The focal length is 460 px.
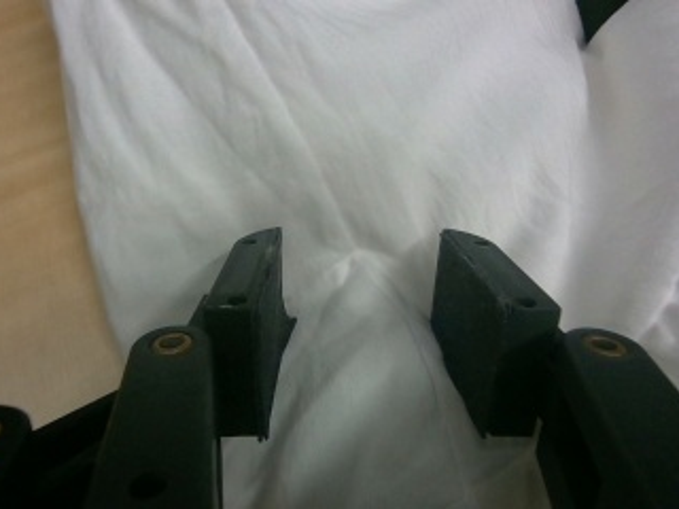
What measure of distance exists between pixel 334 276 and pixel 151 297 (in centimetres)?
4.1

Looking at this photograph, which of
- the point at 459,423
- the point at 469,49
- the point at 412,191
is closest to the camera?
the point at 459,423

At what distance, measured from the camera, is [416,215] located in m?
0.123

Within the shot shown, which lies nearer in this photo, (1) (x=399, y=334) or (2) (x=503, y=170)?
(1) (x=399, y=334)

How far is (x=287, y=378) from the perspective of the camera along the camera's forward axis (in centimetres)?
9.4

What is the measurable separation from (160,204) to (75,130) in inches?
1.37

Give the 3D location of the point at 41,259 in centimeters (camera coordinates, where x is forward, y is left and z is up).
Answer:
(11.1, 7.5, -0.1)

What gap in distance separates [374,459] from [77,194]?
0.300 feet

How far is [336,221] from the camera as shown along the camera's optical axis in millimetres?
118

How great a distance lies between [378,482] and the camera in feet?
0.284

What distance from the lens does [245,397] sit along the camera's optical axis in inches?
2.95

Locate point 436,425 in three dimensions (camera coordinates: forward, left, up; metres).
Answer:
(0.091, -0.019, -0.033)

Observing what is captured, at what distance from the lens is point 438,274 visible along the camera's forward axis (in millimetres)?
102

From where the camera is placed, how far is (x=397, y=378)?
95mm

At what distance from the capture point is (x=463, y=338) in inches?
3.52

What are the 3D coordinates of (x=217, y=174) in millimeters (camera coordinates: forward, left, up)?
(116, 31, 20)

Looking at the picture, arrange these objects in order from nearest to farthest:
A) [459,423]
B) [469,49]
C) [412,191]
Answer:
[459,423] → [412,191] → [469,49]

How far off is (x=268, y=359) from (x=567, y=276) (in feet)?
0.290

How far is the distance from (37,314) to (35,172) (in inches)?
1.67

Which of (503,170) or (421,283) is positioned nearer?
(421,283)

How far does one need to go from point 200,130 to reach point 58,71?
55 millimetres

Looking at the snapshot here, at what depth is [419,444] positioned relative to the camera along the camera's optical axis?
0.089 m

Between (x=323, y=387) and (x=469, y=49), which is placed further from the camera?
(x=469, y=49)
